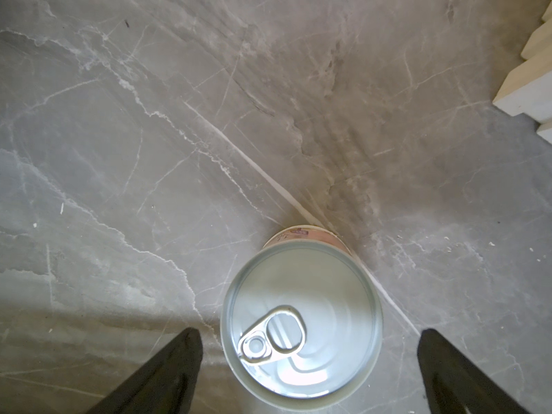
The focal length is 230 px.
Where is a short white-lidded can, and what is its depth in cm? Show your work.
Position in the image: (302, 318)
Edges: (239, 380), (363, 269)
Size in pixels = √((363 - 239)² + (380 - 269)²) = 166 px
Actual size ≈ 7.7 cm
Depth = focal length × actual size / size in pixels = 230 × 7.7 / 166 = 10.7 cm
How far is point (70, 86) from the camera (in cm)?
16.7
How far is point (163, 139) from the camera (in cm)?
16.8
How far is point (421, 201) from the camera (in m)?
0.170
